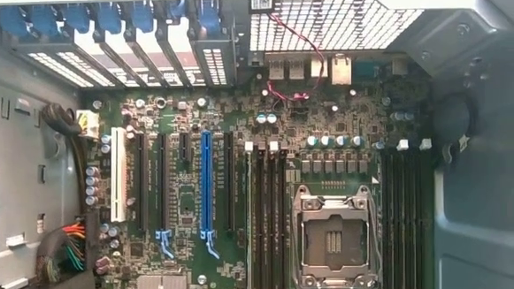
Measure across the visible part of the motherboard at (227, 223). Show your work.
True size ≈ 30.5 cm
Opposite edges: (101, 226), (431, 219)
Size in pixels = √((431 − 101)² + (226 − 219)²) = 330 px
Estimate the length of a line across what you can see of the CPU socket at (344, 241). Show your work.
True size ≈ 7.7 cm
Opposite edges: (293, 241), (377, 241)
Size in pixels = 377 − 293 = 84 px
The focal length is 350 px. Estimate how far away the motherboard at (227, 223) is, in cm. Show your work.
Depth = focal length × true size / size in pixels = 350 × 30.5 / 330 = 32.3 cm
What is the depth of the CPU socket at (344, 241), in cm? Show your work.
Depth = focal length × true size / size in pixels = 350 × 7.7 / 84 = 32.1 cm
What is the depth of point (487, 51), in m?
0.219
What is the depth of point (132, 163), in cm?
33.1
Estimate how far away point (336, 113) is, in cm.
32.4
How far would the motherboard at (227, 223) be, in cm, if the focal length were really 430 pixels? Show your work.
Depth = focal length × true size / size in pixels = 430 × 30.5 / 330 = 39.7 cm
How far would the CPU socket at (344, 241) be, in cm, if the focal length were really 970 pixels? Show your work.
Depth = focal length × true size / size in pixels = 970 × 7.7 / 84 = 88.9 cm
